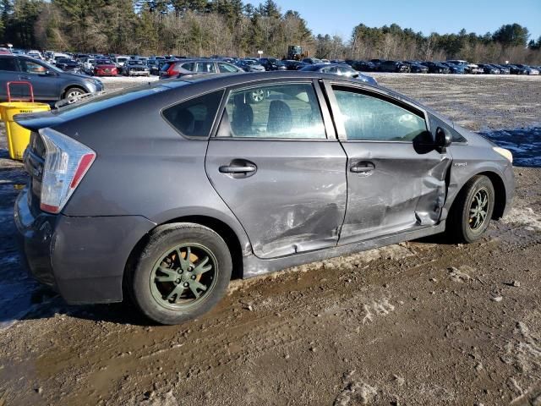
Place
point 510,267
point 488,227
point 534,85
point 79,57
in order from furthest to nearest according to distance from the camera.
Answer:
point 79,57
point 534,85
point 488,227
point 510,267

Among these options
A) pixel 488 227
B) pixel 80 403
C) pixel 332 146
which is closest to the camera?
pixel 80 403

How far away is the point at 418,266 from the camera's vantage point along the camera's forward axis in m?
3.97

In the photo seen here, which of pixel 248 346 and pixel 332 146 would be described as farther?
pixel 332 146

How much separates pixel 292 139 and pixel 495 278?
2.21 metres

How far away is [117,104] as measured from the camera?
113 inches

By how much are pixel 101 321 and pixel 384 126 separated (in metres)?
2.70

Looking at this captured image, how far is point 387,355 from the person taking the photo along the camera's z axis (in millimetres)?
2744

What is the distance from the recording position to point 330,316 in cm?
314

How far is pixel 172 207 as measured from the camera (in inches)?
107

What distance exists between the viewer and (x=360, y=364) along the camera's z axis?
8.72 ft

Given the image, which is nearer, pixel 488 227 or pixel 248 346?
pixel 248 346

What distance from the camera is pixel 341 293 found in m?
3.46

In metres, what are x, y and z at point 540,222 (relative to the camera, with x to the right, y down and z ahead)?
(3.21, 0.23, 5.14)

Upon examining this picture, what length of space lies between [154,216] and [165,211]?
0.07m

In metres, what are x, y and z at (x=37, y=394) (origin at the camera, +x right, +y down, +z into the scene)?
(-1.26, 1.04, 2.34)

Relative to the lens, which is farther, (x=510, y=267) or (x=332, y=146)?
(x=510, y=267)

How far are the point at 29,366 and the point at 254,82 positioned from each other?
235cm

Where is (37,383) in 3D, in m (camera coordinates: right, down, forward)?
(-1.30, 1.01, 2.42)

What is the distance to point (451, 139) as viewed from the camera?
3.90m

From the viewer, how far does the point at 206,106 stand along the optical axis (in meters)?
2.98

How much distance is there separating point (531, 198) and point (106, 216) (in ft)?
19.0

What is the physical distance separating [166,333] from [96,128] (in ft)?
4.60
